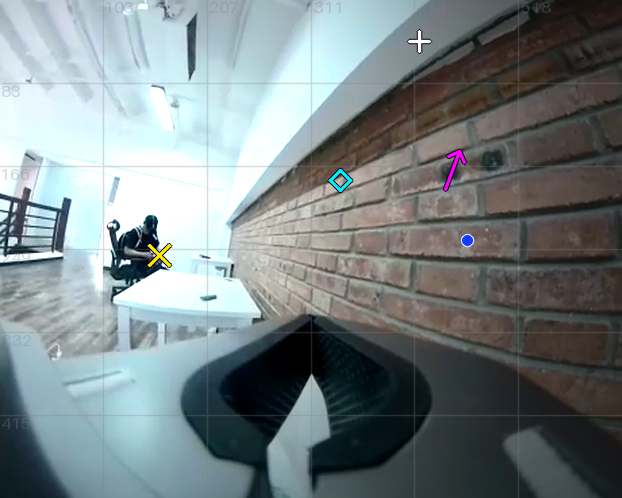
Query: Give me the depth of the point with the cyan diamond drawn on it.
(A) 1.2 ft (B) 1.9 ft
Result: B
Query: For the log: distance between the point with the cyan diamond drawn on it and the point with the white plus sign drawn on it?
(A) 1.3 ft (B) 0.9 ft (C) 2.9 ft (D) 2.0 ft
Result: A
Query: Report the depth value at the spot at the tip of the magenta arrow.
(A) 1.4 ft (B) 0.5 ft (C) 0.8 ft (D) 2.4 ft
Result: C
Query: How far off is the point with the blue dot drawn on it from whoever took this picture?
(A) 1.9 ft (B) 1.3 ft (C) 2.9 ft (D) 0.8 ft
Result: D
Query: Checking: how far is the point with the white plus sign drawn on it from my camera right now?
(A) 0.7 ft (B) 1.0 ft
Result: A
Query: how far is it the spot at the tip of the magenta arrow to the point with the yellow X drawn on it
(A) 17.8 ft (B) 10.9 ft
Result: B
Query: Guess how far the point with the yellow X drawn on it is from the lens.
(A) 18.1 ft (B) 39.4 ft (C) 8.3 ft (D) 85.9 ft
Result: C
